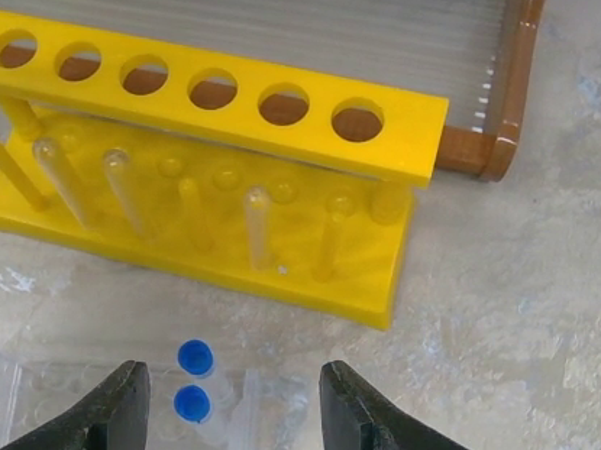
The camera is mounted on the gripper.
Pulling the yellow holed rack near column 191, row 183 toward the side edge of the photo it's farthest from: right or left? Right
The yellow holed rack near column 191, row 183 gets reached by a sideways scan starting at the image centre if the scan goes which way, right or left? Left
